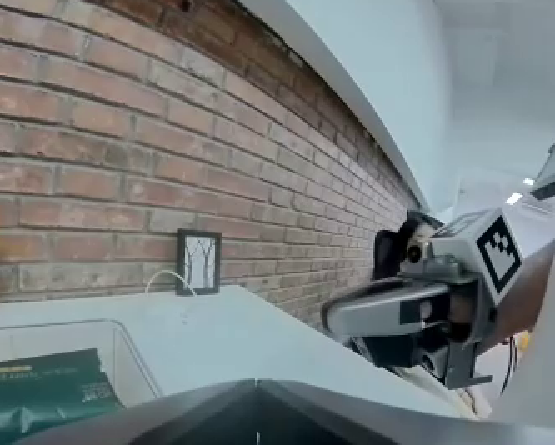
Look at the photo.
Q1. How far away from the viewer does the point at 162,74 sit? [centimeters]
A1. 44.7 cm

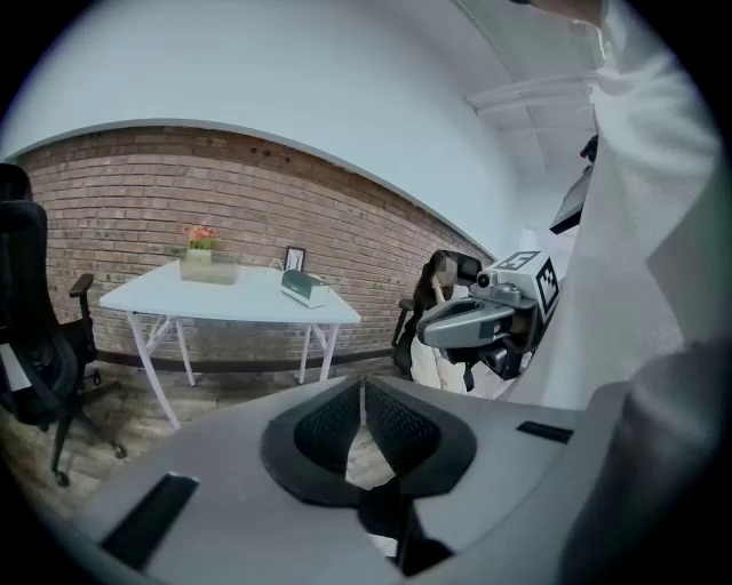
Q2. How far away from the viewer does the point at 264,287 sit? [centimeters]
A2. 61.0 cm

